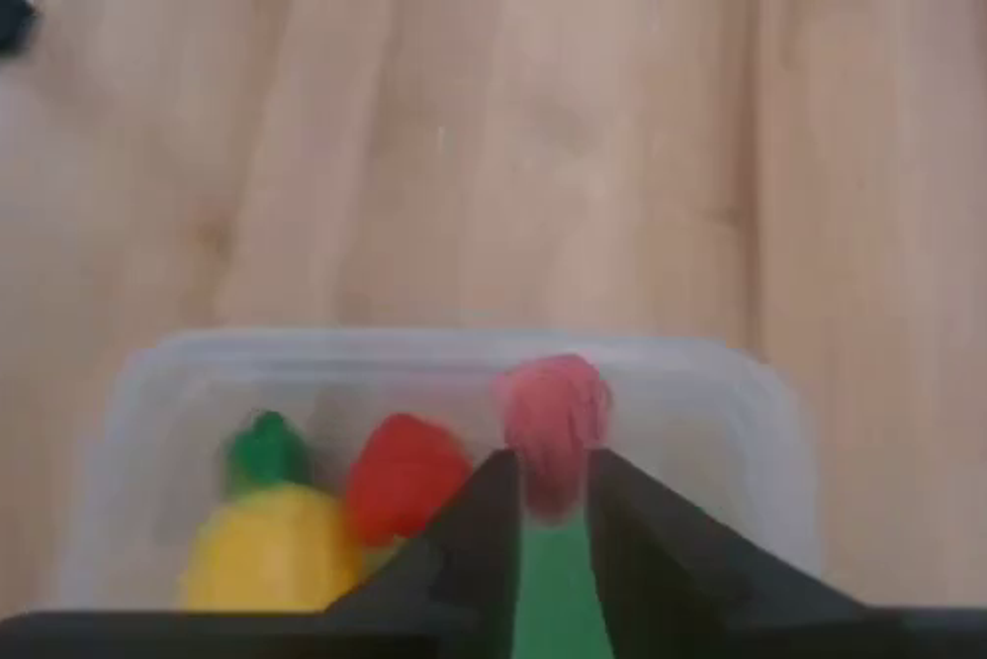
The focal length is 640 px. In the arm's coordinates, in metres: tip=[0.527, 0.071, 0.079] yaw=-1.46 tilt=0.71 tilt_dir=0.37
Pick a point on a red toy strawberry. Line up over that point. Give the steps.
Red toy strawberry: pixel (400, 475)
Where the gripper would land: (597, 513)
Offset right in the image: about -0.046 m
Offset up in the image: about 0.006 m
Image right, in the arm's axes = (cos(yaw), sin(yaw)) = (cos(-1.46), sin(-1.46)) = (0.111, -0.994)
Image up, in the arm's axes = (-sin(yaw), cos(yaw)) = (0.994, 0.111)
Move = offset right * image right + offset up * image up = -0.046 * (0.111, -0.994) + 0.006 * (0.994, 0.111) = (0.001, 0.046) m
Goal = tip + move = (0.527, 0.071) + (0.001, 0.046) = (0.528, 0.117) m
Distance to move = sqrt(0.001^2 + 0.046^2) = 0.046 m
Already lined up (within 0.02 m)? 0.046 >= 0.02, so no
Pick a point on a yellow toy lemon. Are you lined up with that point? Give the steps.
Yellow toy lemon: pixel (277, 551)
Where the gripper would land: (597, 513)
Offset right in the image: about -0.073 m
Offset up in the image: about -0.012 m
Image right, in the arm's axes = (cos(yaw), sin(yaw)) = (cos(-1.46), sin(-1.46)) = (0.111, -0.994)
Image up, in the arm's axes = (-sin(yaw), cos(yaw)) = (0.994, 0.111)
Move = offset right * image right + offset up * image up = -0.073 * (0.111, -0.994) + (-0.012) * (0.994, 0.111) = (-0.020, 0.071) m
Goal = tip + move = (0.527, 0.071) + (-0.020, 0.071) = (0.507, 0.142) m
Distance to move = sqrt((-0.020)^2 + 0.071^2) = 0.074 m
Lined up (within 0.02 m)? 0.074 >= 0.02, so no
